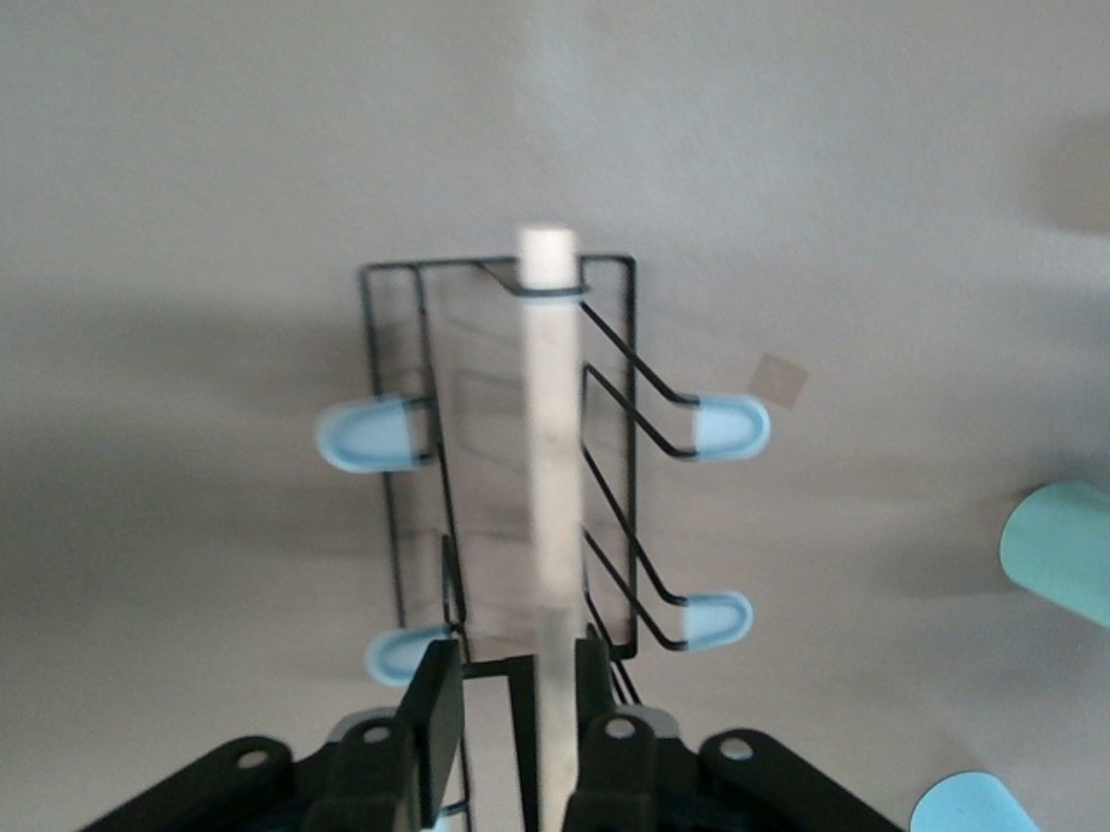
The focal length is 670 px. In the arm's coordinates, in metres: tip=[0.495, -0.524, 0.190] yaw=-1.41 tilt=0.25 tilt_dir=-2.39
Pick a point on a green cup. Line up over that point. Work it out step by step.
Green cup: at (1064, 548)
Where the gripper would land: (484, 432)
Offset right in the image ≈ 0.329 m
Offset up in the image ≈ -0.083 m
Image right, in the arm's axes = (cos(yaw), sin(yaw)) = (cos(-1.41), sin(-1.41)) = (0.160, -0.987)
Image up, in the arm's axes = (-sin(yaw), cos(yaw)) = (0.987, 0.160)
Move = offset right × image right + offset up × image up = 0.329 × (0.160, -0.987) + (-0.083) × (0.987, 0.160) = (-0.029, -0.338) m
New position = tip + move = (0.495, -0.524) + (-0.029, -0.338) = (0.466, -0.862) m
Distance to move = √((-0.029)² + (-0.338)²) = 0.339 m
Lined up to begin with (within 0.02 m)? 0.339 ≥ 0.02, so no
